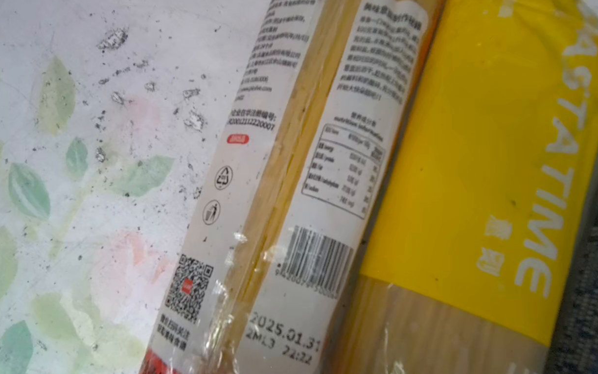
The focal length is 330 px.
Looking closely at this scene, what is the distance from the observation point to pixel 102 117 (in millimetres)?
180

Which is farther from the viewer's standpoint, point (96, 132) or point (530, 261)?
point (96, 132)

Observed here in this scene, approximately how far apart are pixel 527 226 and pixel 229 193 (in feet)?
0.392

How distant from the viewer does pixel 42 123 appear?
0.587 feet

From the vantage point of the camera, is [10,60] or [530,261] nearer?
[530,261]

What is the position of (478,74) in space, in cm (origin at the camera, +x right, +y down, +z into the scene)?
(7.6, -4.5, 15.9)

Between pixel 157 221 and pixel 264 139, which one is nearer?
pixel 264 139

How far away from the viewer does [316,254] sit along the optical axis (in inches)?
5.11

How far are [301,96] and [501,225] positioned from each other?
0.094 meters

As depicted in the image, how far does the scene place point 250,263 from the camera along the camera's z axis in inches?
5.09

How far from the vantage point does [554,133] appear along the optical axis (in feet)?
0.495

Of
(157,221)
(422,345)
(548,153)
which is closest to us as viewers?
(422,345)

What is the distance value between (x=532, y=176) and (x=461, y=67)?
0.053 metres

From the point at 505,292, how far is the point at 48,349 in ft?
0.703

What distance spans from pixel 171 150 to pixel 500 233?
15.8 centimetres

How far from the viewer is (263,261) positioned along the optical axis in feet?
0.424

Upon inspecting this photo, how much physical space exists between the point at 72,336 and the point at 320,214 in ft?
0.468

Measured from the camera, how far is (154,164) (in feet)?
0.575

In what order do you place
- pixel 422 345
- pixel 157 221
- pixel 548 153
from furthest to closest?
pixel 157 221
pixel 548 153
pixel 422 345

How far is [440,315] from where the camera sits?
0.130m

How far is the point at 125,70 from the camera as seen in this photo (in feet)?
0.614

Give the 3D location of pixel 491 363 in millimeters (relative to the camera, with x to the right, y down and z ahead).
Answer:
(71, 62, 126)

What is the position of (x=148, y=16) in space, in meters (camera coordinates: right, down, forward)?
(-0.090, -0.093, 0.195)
